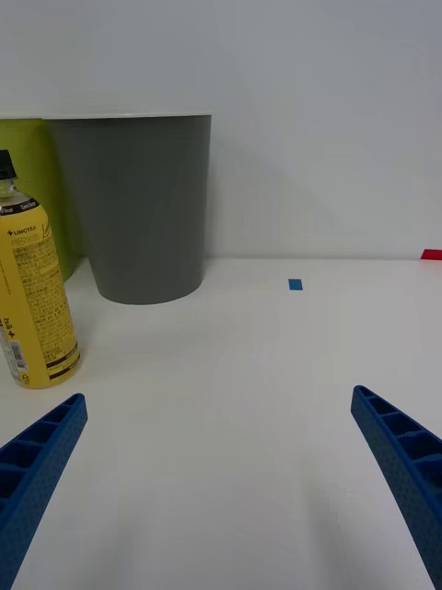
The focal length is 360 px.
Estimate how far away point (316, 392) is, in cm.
33.0
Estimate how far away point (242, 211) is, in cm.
60.6
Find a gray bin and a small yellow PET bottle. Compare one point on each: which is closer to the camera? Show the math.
Gray bin: pixel (138, 207), depth ≈ 42.0 cm
Small yellow PET bottle: pixel (33, 303), depth ≈ 30.0 cm
Compare the depths: 30.0 < 42.0
Closer: small yellow PET bottle
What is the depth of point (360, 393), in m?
0.14
